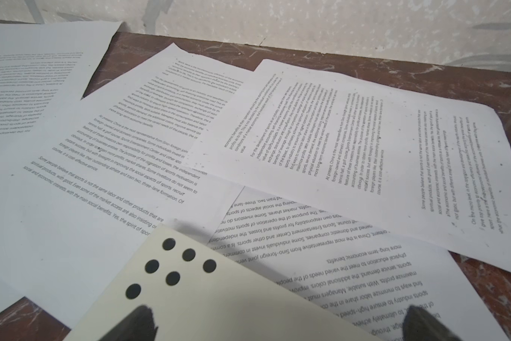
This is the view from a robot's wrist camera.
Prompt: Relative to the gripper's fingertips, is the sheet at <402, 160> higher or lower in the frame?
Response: higher

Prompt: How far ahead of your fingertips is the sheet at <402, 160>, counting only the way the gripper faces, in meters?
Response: 0.161 meters

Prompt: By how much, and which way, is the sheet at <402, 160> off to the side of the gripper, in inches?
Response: right by 4.9 inches

